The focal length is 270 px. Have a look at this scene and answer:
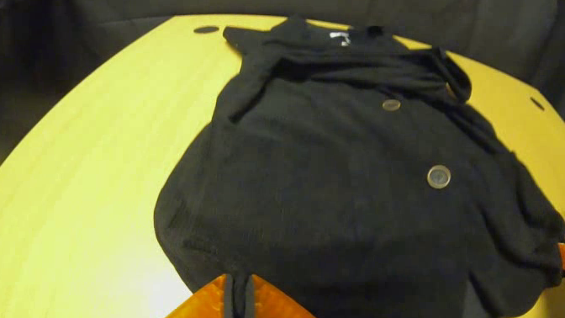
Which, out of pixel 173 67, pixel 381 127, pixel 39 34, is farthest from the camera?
pixel 39 34

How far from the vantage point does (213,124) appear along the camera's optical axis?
244 millimetres

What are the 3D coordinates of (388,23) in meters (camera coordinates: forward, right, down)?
(0.527, 0.267, -0.364)

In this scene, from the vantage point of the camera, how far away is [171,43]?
1.337 ft

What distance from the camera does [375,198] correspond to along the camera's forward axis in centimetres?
20.2

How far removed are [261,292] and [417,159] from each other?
195 millimetres

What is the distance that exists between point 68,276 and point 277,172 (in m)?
0.195

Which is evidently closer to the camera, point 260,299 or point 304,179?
point 260,299

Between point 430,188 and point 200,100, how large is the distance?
0.257 m

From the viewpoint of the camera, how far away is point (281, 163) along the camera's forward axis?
22.1 cm

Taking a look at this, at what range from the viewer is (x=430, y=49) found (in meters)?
0.325

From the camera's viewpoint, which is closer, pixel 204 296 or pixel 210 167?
pixel 204 296

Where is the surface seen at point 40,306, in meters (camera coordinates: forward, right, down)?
(0.106, -0.178, 0.129)

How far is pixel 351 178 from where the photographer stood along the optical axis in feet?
0.708

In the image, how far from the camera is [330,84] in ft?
1.024

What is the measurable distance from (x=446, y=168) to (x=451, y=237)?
0.263 feet

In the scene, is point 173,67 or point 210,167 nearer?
point 210,167

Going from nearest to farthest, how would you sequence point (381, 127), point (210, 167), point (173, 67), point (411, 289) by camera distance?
point (411, 289) → point (210, 167) → point (381, 127) → point (173, 67)

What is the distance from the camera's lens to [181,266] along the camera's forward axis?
15.1cm

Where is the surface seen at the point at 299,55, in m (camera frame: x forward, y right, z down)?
(0.306, 0.025, -0.145)

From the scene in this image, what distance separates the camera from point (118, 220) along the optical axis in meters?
0.174

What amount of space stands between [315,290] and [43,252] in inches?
8.55

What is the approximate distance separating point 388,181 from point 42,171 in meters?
0.339
